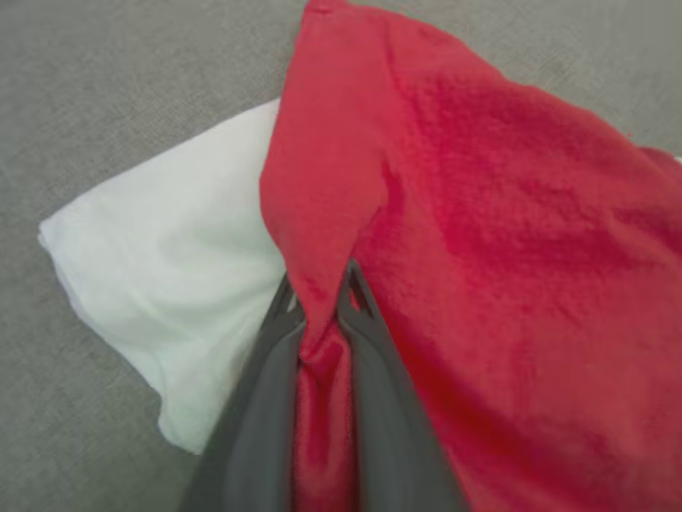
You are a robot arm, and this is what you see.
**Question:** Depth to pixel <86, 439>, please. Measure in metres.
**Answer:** The camera is 0.102 metres from pixel <86, 439>.

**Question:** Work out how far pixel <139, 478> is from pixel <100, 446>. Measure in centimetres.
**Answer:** I'd say 1.6 centimetres.

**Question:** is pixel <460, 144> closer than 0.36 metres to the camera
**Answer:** Yep.

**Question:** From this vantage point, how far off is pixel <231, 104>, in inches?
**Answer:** Around 5.6 inches.

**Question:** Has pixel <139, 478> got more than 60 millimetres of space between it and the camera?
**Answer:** Yep.

